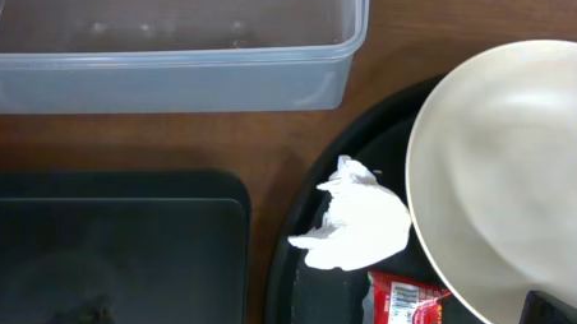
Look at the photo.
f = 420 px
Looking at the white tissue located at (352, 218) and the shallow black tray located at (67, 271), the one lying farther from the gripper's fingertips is the shallow black tray.
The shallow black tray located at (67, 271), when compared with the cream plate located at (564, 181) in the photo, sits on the left.
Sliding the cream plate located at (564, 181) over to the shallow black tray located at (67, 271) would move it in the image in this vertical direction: down.
